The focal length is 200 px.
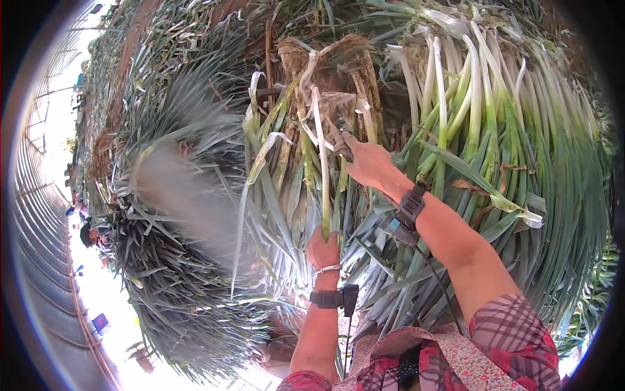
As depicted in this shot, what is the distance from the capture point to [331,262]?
394 millimetres

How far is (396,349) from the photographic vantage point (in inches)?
11.21

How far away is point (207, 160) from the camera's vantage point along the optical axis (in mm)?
766

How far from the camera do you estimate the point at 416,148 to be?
389 millimetres

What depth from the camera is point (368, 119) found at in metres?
0.508

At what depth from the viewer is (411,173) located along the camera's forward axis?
398mm

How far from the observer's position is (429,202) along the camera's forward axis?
27.1 centimetres

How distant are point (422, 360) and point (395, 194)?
0.875ft

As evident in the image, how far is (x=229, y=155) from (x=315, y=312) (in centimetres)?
71.9

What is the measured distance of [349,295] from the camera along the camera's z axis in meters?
0.371

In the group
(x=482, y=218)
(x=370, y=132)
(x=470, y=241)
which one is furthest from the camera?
(x=370, y=132)

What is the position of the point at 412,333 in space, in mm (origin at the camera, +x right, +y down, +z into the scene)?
(157, 224, 258)

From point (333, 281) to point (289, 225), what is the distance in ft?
0.899

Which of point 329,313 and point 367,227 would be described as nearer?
point 329,313

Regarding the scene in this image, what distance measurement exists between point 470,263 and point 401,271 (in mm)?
204

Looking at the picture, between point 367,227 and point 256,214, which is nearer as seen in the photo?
point 367,227

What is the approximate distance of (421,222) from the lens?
27.9cm

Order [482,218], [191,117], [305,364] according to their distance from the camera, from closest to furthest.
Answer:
[305,364], [482,218], [191,117]

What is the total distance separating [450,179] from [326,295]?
1.156ft

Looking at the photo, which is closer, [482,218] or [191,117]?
[482,218]

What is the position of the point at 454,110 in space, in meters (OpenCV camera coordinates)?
(0.322, -0.218, 0.364)

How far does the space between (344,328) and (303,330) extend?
1.078 meters

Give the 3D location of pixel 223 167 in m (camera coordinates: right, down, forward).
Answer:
(-0.428, -0.151, 0.808)
